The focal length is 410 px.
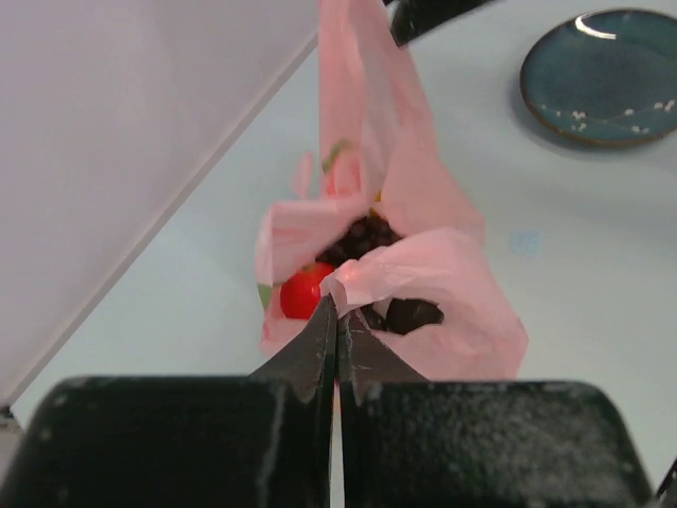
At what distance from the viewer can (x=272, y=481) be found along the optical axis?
0.119ft

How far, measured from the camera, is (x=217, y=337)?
574 millimetres

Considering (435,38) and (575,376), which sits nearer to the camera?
(575,376)

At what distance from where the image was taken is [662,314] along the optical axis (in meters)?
0.433

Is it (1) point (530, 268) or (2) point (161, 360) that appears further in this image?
(2) point (161, 360)

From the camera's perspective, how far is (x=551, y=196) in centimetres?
51.2

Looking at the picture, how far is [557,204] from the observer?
0.506 meters

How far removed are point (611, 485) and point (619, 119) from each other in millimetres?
613

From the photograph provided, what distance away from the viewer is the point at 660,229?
1.520ft

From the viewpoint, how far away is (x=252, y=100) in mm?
710

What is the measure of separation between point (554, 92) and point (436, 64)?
18.1 centimetres

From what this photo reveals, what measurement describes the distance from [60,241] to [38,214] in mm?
55

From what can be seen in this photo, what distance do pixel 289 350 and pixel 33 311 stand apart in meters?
0.678

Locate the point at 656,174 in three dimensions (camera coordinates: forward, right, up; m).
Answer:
(0.486, 0.373, 0.099)

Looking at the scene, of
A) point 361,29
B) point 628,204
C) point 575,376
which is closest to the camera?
point 361,29

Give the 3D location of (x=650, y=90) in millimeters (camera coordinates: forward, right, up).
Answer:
(512, 385, 209)

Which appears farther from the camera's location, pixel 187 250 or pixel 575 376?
pixel 187 250

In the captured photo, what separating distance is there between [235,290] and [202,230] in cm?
12.6

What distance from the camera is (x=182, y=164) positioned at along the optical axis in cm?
67.4

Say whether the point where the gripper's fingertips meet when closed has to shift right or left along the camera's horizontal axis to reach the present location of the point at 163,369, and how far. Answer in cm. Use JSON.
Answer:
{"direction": "left", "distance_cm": 25.0}

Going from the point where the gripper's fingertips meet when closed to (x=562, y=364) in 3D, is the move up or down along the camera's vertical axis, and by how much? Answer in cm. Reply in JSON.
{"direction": "down", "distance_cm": 9.8}

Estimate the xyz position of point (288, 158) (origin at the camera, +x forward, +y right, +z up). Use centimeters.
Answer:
(65.0, -8.5, 15.6)

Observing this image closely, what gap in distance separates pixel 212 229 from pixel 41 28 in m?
0.311

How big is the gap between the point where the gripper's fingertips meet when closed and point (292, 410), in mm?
107

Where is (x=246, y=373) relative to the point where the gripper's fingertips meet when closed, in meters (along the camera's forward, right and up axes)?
(0.393, -0.123, -0.134)

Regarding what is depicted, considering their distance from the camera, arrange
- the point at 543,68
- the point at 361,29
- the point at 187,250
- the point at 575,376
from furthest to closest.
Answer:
the point at 187,250
the point at 543,68
the point at 575,376
the point at 361,29

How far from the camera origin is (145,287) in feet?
2.109
